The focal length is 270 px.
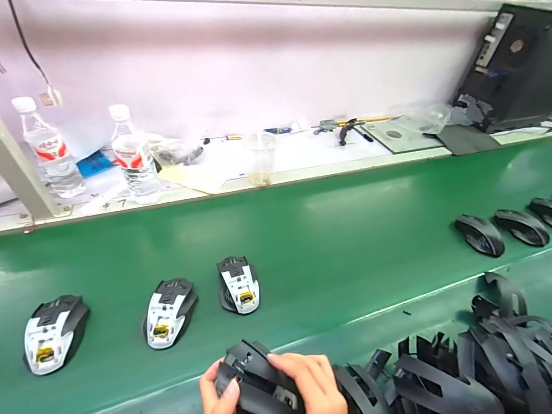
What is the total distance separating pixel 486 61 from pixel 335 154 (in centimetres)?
67.3

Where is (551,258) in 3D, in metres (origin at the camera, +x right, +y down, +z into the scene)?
(0.656, 0.123, 0.652)

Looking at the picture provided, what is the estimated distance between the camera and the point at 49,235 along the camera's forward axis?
2.163 ft

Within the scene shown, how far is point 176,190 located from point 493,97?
1146 mm

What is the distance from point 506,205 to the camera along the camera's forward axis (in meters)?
0.974

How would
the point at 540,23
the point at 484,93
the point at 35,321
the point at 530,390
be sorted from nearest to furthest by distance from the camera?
1. the point at 530,390
2. the point at 35,321
3. the point at 540,23
4. the point at 484,93

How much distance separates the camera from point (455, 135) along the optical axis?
3.540 ft

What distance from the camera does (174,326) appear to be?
17.28 inches

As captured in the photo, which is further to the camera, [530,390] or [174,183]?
[174,183]

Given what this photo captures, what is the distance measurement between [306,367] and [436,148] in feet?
3.091

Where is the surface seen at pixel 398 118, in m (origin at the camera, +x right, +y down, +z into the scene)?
(0.498, -0.358, 1.112)

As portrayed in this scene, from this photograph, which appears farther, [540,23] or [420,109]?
[420,109]

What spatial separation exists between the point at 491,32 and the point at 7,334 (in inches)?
61.12

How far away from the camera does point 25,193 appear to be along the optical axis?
1.834 feet

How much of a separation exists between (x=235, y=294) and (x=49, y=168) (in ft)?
1.662

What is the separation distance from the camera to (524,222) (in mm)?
656

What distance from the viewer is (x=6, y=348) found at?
1.523 feet

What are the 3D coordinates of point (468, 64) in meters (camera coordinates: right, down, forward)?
(0.742, -0.548, 1.055)

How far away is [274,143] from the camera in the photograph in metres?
0.714

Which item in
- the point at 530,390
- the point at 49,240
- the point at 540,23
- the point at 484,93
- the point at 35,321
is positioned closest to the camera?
the point at 530,390

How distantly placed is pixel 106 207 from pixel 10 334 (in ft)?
0.927

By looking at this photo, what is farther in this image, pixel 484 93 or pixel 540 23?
pixel 484 93

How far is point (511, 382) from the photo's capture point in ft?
1.166
